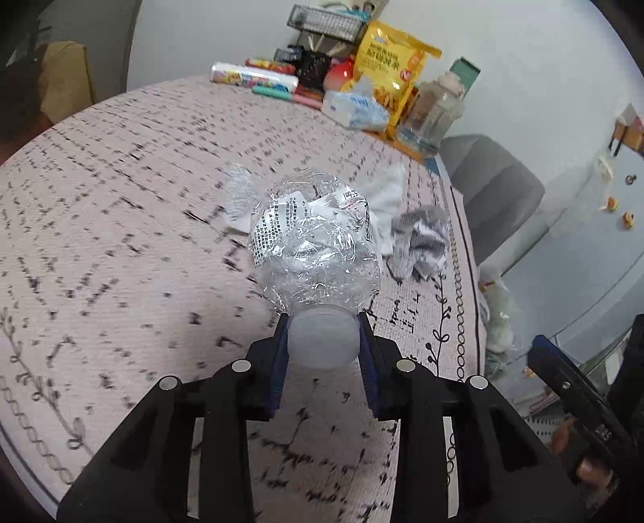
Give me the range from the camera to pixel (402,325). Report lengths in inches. Pixel (402,325) sits about 7.1 inches away.
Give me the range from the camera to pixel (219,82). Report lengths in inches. Pixel (219,82) sits about 16.3 inches away.
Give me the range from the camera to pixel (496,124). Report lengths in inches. Pixel (496,124) sits about 26.6 inches away.
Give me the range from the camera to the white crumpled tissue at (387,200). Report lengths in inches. The white crumpled tissue at (387,200) sits about 7.2 inches away.
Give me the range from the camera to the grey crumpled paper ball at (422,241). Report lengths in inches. The grey crumpled paper ball at (422,241) sits about 7.5 inches away.
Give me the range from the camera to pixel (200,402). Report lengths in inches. Pixel (200,402) sits about 2.4 inches away.
